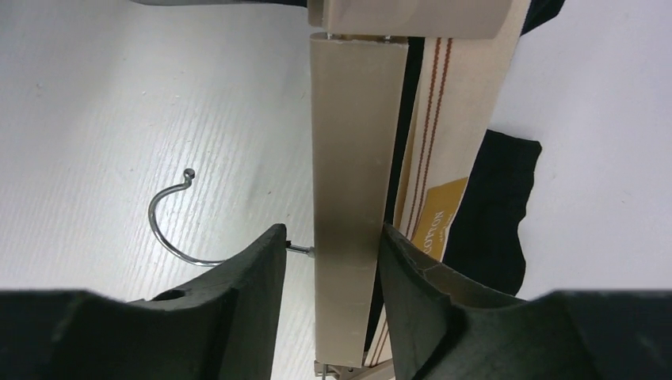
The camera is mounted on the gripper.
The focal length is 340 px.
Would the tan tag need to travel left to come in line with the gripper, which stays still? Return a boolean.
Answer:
true
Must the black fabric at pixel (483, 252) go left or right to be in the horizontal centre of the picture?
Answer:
left
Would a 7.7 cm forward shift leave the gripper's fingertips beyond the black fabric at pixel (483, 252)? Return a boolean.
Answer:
true
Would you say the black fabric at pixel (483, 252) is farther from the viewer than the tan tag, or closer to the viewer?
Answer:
farther
